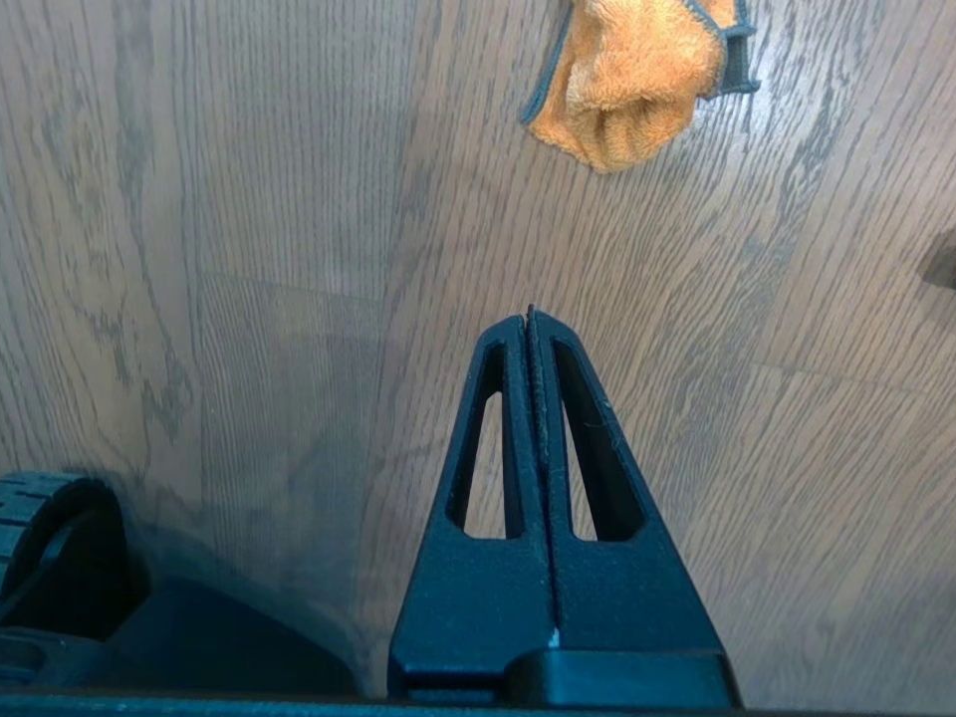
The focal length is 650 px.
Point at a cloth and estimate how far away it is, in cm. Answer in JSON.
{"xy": [646, 53], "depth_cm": 26.2}
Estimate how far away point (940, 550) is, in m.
0.477
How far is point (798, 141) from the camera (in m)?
0.366
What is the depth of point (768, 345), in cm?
41.8
